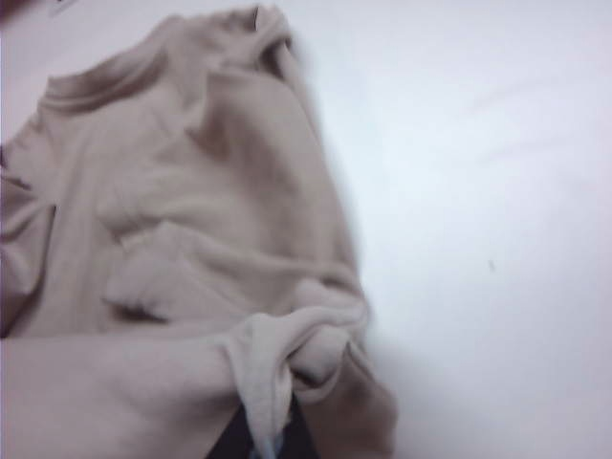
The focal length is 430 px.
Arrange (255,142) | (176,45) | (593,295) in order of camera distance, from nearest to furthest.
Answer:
(593,295) < (255,142) < (176,45)

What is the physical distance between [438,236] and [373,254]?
0.121 ft

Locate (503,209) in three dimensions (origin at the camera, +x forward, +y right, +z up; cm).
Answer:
(21.4, 9.4, 0.9)

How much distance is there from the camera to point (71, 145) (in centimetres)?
40.9

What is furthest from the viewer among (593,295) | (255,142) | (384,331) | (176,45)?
(176,45)

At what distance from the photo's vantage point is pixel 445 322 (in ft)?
0.706

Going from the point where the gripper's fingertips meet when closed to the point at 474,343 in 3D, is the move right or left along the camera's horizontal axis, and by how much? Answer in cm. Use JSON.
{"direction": "right", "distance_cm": 8.6}

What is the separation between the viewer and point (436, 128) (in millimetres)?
242

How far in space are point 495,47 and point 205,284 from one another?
222mm

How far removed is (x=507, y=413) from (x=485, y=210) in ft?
0.308

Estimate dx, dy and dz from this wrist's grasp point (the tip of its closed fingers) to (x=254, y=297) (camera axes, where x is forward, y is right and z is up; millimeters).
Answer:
(173, -26, -6)

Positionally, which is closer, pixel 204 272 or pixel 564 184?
pixel 564 184

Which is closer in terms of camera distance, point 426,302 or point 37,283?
point 426,302

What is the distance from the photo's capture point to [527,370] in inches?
7.60

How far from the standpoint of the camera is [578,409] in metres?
0.180

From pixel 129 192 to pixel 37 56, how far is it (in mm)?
307

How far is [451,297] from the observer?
8.52 inches

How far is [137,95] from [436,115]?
0.268 m

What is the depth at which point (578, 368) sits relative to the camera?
18.4cm

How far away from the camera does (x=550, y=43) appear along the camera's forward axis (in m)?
0.223

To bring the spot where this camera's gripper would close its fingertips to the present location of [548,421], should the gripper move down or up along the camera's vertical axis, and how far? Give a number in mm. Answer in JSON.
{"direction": "down", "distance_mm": 45}

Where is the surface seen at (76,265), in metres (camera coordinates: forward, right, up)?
(0.362, -0.194, -0.031)

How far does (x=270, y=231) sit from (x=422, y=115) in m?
0.114

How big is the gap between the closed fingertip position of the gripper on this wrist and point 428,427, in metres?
0.142

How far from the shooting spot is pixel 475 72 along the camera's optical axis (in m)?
0.239

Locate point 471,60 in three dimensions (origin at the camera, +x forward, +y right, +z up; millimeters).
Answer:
(241, 89, 92)

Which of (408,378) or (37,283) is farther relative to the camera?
(37,283)
